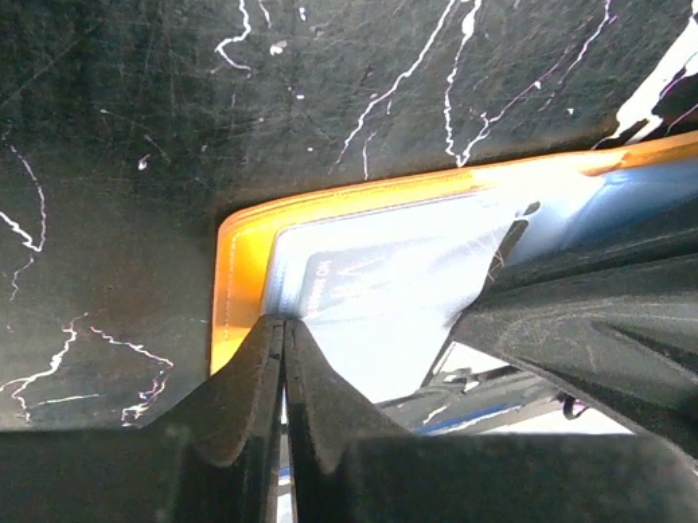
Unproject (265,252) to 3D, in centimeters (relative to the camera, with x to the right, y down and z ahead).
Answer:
(-1.8, -0.2, 12.2)

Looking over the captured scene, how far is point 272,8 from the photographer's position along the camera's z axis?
7.9 cm

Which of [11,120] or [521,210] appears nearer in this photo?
[11,120]

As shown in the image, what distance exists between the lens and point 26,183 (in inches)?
3.40

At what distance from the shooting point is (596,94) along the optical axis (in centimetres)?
12.9

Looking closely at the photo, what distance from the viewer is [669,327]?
0.15m

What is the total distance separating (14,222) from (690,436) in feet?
0.57

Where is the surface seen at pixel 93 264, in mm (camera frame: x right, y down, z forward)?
(-50, 1, 109)

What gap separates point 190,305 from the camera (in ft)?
0.45

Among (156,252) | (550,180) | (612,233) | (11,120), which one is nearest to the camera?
(11,120)

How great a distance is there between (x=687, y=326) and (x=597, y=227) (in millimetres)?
33

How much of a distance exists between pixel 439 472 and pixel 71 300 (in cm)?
10.4

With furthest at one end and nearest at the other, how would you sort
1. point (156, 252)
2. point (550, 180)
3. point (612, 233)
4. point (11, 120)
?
point (612, 233), point (550, 180), point (156, 252), point (11, 120)

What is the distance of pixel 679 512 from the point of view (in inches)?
1.29

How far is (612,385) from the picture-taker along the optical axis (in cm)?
16.6

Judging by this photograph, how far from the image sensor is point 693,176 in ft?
0.54

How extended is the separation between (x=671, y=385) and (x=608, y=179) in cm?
5.8

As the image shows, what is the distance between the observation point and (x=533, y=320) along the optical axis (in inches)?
6.18

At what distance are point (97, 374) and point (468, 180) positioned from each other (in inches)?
4.15

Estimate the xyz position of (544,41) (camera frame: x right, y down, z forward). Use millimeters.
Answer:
(35, -40, 108)

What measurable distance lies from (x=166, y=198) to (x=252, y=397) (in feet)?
0.13

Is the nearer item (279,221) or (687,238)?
(279,221)

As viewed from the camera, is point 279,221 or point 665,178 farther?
point 665,178
